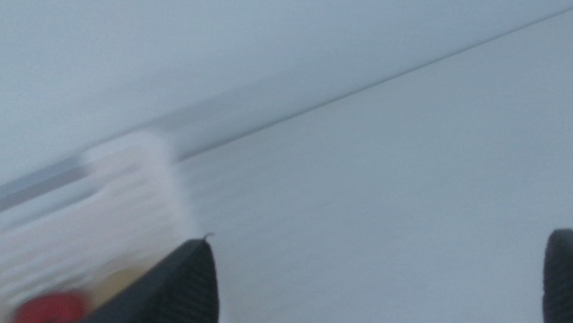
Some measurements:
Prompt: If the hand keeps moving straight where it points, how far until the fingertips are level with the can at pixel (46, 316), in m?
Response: 0.250

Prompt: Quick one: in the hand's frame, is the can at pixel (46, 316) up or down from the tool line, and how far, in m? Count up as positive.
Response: -0.220

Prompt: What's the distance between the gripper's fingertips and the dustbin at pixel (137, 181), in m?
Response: 0.415

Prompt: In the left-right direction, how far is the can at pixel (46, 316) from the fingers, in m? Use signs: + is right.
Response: -0.254

